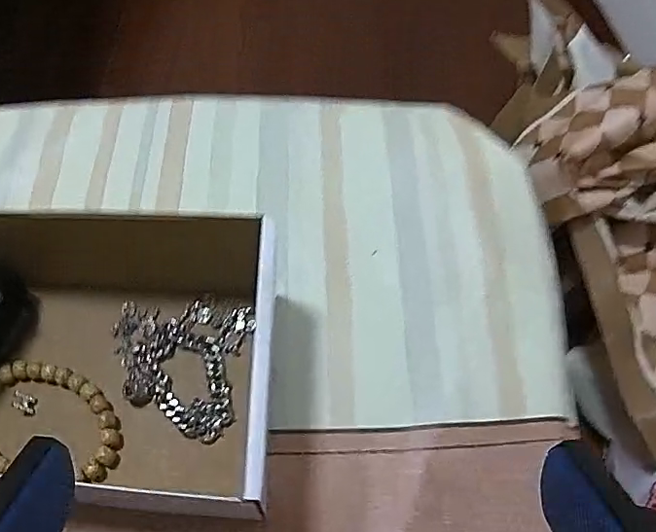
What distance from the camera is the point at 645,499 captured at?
1.854ft

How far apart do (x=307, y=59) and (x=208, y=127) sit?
0.744m

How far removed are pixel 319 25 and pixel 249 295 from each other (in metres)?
0.935

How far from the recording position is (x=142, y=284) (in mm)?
303

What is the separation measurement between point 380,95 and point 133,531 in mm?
897

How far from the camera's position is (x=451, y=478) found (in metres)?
0.269

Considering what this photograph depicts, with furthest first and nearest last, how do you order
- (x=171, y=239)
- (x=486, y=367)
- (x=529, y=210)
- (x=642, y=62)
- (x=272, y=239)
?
(x=642, y=62)
(x=529, y=210)
(x=486, y=367)
(x=171, y=239)
(x=272, y=239)

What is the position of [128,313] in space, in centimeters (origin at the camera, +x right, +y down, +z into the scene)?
(-10.4, 2.5, 30.2)

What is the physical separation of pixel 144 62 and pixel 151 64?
0.057ft

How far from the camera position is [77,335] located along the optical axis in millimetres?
294

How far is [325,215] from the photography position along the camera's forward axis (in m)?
0.340

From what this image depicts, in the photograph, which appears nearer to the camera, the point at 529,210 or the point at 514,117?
the point at 529,210

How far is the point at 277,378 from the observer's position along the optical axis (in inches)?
11.45

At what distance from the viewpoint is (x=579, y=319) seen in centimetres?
72.9

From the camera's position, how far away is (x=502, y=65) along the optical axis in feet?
3.568

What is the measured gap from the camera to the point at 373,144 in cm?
36.2

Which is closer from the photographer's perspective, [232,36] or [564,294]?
[564,294]

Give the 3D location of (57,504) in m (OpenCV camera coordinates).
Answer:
(-0.049, 0.043, 0.095)

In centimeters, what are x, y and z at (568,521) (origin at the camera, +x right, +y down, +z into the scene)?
(4.4, 4.6, 9.6)

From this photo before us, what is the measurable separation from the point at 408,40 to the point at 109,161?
88.6 centimetres

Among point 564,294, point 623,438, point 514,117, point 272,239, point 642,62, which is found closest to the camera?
point 272,239

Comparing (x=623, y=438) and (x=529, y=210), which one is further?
(x=623, y=438)

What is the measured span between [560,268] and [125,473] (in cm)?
57.8
